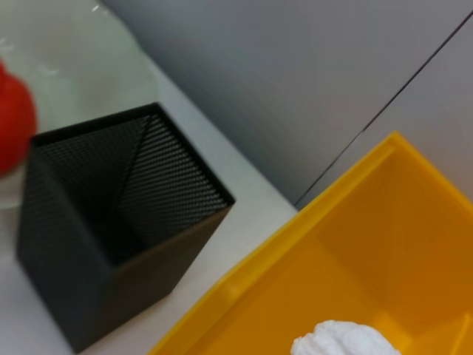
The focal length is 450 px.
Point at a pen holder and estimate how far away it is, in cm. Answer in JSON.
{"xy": [111, 237], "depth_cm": 30.0}
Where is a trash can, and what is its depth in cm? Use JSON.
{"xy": [355, 281], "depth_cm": 36.9}
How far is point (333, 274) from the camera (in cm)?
36.5
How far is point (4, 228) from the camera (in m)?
0.281
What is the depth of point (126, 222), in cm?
30.7
